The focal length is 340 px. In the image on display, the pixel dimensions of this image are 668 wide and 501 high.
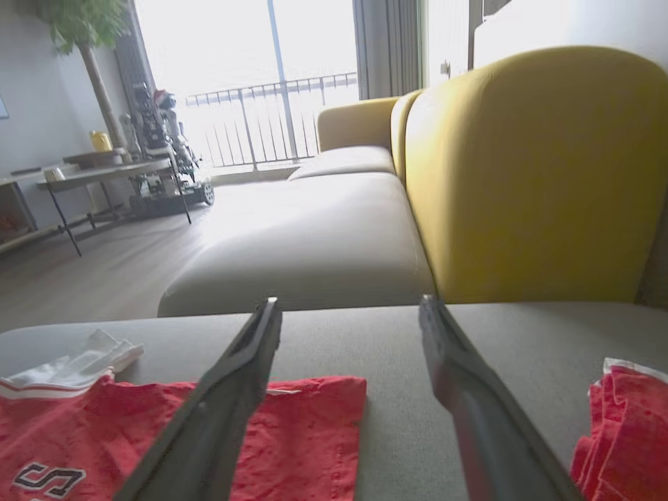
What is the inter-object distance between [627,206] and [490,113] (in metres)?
0.24

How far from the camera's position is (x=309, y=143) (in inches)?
158.62

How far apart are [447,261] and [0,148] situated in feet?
10.33

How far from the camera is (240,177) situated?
4029 mm

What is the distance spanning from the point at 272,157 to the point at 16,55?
7.463 ft

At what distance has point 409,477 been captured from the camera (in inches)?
9.05

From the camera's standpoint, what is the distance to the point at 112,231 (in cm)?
263.5

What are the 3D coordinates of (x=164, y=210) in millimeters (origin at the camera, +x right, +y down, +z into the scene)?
(-1425, -333, 2957)

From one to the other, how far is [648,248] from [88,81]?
13.507ft

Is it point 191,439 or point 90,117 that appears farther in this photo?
point 90,117

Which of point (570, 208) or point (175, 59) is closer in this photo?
point (570, 208)

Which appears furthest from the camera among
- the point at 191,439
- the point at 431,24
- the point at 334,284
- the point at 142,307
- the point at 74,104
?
the point at 74,104

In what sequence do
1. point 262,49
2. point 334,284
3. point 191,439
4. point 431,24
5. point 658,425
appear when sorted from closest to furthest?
point 191,439 → point 658,425 → point 334,284 → point 431,24 → point 262,49

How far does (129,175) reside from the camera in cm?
222.8

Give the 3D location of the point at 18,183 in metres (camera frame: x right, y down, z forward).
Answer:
(-1.968, -0.420, 2.168)

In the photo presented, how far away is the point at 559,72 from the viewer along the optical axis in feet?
1.50

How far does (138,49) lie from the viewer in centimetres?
357.2

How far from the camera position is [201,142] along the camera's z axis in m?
4.16

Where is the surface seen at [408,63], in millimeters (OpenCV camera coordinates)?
(736, -1823, 3453)

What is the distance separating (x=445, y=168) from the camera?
57.3 cm

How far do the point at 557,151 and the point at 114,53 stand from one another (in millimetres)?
4408

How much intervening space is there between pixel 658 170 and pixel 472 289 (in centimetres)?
30.2
